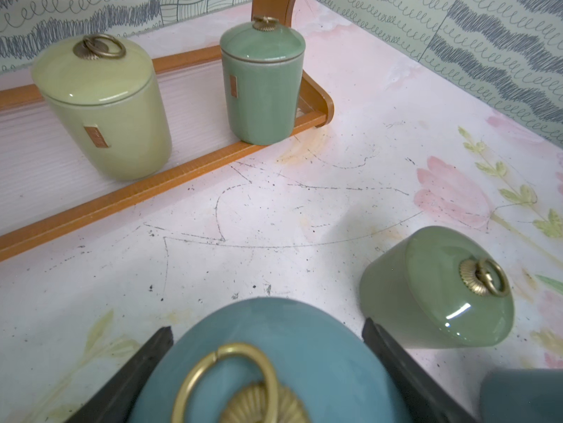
In camera coordinates, the surface at <452, 47> has a depth of 19.5 in.
The distance between the lens and the surface at <62, 254> is 7.7 in.
The surface at <466, 266> and the surface at <62, 254> sit about 12.2 in from each other.
